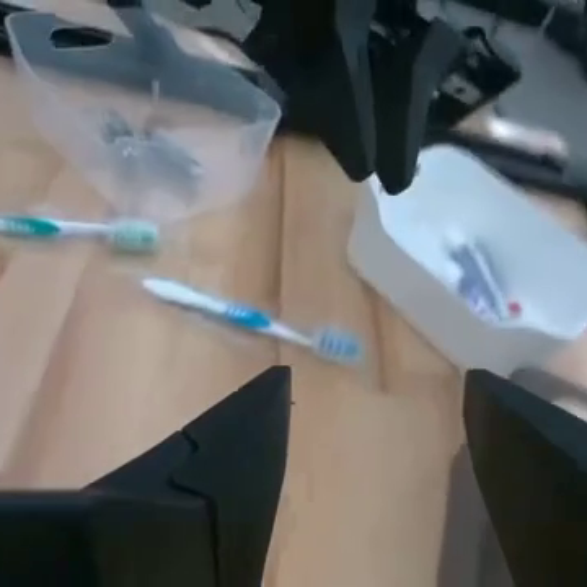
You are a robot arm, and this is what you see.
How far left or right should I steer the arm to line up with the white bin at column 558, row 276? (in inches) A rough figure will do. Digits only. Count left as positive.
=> -7
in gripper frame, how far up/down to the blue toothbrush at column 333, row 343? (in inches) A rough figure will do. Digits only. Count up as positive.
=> -4
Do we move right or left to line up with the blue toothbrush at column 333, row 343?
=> left
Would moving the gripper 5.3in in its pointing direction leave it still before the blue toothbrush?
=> yes
